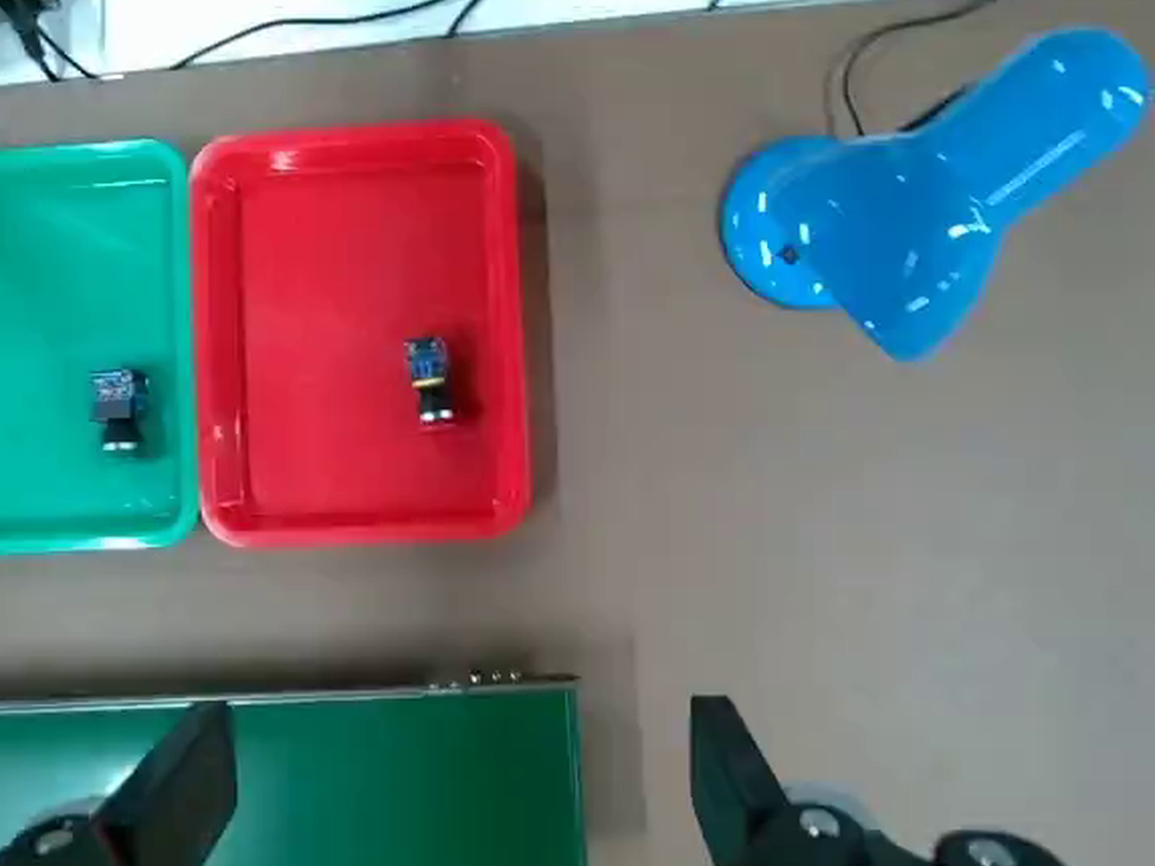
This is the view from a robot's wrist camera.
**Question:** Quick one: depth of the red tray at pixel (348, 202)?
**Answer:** Approximately 651 mm.

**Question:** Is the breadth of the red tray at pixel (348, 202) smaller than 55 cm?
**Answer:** Yes.

